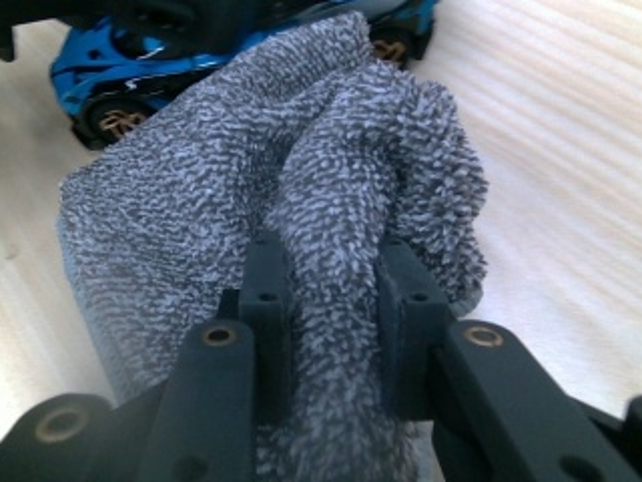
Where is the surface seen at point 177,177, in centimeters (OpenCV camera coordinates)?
(-3.5, -1.6, 10.5)

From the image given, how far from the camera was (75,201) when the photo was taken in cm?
11.2

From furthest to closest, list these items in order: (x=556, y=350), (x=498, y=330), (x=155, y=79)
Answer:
(x=155, y=79), (x=556, y=350), (x=498, y=330)

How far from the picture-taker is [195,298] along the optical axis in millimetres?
94

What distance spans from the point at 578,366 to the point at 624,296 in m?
0.02

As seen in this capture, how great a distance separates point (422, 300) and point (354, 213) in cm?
2.3

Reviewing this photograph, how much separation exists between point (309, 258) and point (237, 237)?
0.073 ft

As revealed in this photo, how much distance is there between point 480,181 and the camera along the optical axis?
3.79 inches

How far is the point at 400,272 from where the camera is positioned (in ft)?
0.27

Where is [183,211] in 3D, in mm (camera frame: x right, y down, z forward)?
(-32, -7, 101)

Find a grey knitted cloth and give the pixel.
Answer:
[263, 201]

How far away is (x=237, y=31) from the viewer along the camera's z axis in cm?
11.8

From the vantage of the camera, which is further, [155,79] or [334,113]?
[155,79]

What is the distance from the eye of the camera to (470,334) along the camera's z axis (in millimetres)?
70

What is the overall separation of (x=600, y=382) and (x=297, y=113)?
3.85 inches

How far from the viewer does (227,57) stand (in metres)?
0.13

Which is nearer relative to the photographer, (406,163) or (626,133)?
(406,163)

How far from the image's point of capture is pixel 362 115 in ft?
0.30
